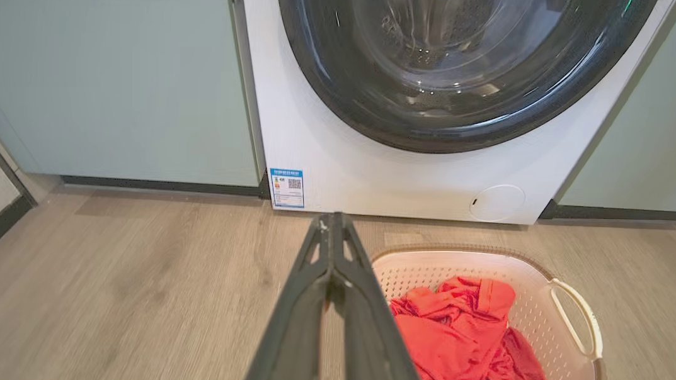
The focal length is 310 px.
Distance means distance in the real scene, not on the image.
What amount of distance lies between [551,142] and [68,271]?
0.96m

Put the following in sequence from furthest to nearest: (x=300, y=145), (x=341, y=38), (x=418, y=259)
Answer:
(x=300, y=145) → (x=418, y=259) → (x=341, y=38)

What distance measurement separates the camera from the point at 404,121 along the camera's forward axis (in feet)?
1.66

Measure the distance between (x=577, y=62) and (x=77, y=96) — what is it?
82.3cm

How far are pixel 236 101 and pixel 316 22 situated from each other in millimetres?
203

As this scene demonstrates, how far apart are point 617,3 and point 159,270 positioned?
0.85 m

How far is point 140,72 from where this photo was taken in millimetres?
506

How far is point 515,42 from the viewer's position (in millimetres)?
443

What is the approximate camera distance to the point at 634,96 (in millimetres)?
493

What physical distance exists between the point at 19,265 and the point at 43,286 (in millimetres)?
95

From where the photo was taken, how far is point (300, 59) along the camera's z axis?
0.44m

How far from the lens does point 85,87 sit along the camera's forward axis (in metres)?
0.53

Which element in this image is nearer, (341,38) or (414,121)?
(341,38)

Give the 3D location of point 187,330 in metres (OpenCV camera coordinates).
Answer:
(-0.258, 0.241, 0.528)

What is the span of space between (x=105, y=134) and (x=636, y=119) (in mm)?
994

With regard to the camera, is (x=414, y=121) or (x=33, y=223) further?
(x=33, y=223)

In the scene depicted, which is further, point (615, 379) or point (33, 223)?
point (33, 223)

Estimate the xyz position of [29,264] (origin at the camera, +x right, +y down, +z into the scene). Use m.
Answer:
(-0.634, 0.154, 0.611)

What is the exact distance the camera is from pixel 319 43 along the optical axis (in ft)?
1.43

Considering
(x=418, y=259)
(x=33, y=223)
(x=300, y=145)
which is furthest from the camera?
(x=33, y=223)

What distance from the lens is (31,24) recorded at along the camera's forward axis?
0.46 metres

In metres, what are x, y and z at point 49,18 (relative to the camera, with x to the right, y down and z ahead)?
(-0.448, -0.267, 0.450)

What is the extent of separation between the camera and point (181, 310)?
0.55m
